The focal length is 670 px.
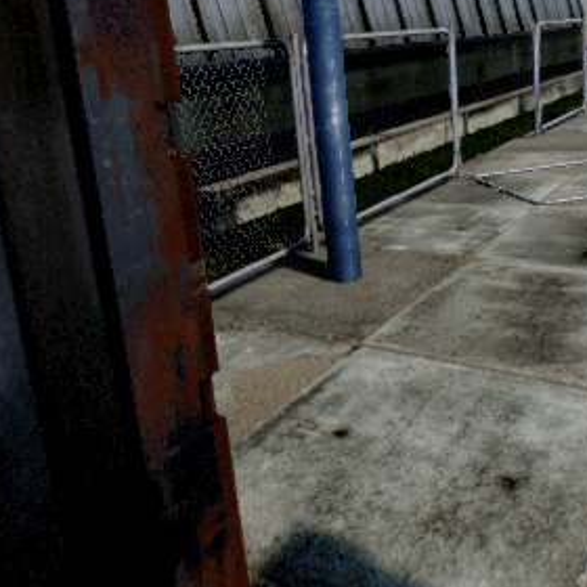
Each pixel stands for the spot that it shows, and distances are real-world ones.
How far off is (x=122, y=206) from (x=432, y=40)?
13.4m

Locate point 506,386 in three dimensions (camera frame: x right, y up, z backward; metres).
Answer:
(1.26, -0.53, -4.03)

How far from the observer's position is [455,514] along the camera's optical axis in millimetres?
3079

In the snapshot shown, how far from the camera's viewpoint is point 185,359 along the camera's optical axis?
171 cm

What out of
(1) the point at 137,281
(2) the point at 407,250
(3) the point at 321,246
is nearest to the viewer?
(1) the point at 137,281

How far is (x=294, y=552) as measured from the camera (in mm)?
2990

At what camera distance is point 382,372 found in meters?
4.38

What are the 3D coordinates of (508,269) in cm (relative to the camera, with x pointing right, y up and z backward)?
(191, 23, -589)

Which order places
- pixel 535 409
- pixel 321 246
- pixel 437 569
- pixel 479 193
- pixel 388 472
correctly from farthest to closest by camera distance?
pixel 479 193
pixel 321 246
pixel 535 409
pixel 388 472
pixel 437 569

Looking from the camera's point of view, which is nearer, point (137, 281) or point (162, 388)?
point (137, 281)

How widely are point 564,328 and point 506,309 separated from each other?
1.68 feet

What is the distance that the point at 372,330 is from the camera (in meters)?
5.01

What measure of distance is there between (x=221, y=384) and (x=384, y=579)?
195 cm

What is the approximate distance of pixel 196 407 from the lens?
177 cm

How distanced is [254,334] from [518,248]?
112 inches

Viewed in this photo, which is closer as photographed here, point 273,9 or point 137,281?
point 137,281

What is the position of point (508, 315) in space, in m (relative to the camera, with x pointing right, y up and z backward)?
(1.60, -0.14, -4.98)

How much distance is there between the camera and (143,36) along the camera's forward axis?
4.78 ft

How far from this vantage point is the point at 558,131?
43.0 ft

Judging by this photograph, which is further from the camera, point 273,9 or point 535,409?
point 273,9

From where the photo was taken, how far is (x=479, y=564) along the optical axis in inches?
110

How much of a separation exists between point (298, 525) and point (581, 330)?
2562 mm

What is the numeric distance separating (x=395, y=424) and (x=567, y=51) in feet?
73.2
